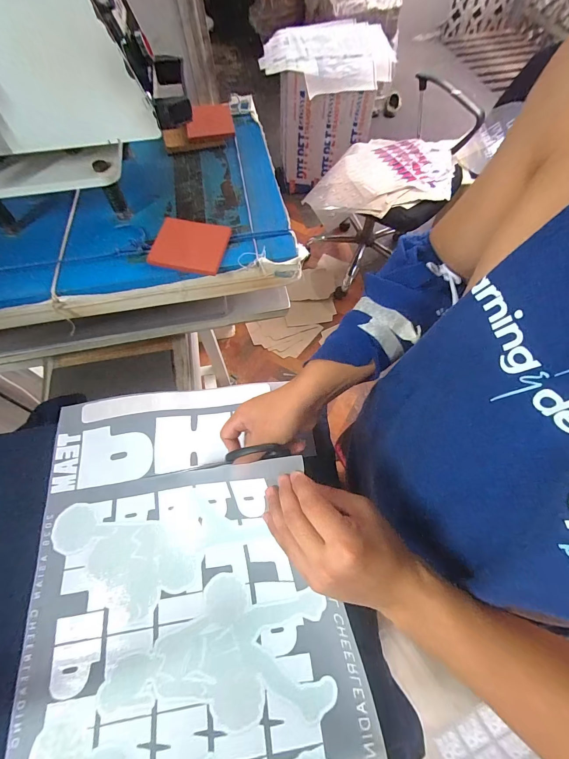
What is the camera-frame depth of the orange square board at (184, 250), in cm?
41.4
